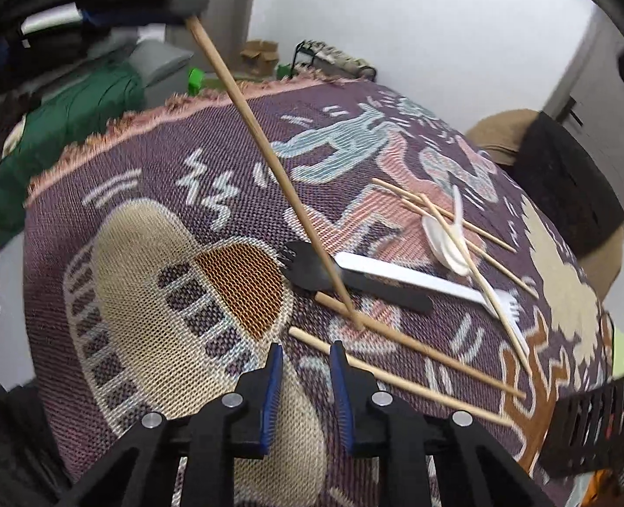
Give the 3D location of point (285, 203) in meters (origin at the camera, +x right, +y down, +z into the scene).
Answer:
(-0.020, -0.038, 0.200)

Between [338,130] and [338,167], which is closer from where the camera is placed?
[338,167]

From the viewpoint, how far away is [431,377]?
146 mm

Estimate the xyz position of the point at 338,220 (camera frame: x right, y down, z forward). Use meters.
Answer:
(0.020, -0.025, 0.203)

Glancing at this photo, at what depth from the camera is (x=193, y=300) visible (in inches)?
5.59

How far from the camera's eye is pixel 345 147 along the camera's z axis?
0.876 ft

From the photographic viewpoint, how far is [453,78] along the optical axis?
47.34 inches

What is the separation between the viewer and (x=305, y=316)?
151mm

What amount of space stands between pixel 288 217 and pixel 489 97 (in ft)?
5.460

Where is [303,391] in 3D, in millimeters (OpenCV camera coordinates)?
(-4, 71, 126)

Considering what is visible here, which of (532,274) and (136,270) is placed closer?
(136,270)

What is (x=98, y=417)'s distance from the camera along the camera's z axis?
0.088 m

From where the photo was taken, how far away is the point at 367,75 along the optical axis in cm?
149.6

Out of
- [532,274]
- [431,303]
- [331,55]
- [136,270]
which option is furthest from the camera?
[331,55]

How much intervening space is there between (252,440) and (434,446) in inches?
2.07

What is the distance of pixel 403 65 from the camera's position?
54.12 inches

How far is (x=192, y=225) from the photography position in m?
0.170

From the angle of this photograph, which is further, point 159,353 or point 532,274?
point 532,274

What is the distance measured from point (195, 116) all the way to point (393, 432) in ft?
1.042

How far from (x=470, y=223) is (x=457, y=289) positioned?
0.363 ft

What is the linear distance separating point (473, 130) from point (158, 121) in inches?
23.84

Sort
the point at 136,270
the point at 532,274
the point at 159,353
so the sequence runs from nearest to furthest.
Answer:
the point at 159,353 < the point at 136,270 < the point at 532,274

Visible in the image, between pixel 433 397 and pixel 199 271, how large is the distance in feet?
0.534
